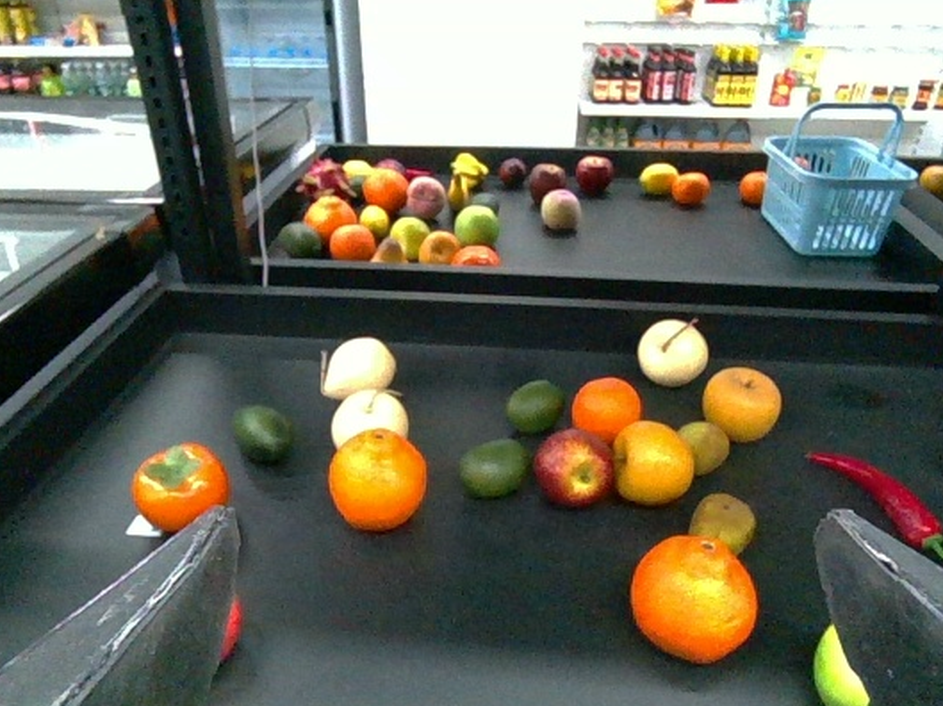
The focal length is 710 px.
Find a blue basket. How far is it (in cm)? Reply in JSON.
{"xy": [833, 202], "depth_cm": 143.2}
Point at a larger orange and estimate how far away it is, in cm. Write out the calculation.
Position in the image: (385, 188)
Edges: (366, 180), (405, 198)
Size in pixels = √((405 − 366)² + (198 − 180)²) = 43 px
True size ≈ 9.9 cm
Distance = focal length × true size / size in pixels = 710 × 9.9 / 43 = 163.5 cm
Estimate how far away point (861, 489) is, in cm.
77.2
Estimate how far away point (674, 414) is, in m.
0.910
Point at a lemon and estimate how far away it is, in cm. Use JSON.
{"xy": [660, 175], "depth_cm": 177.8}
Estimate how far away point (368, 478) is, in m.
0.679
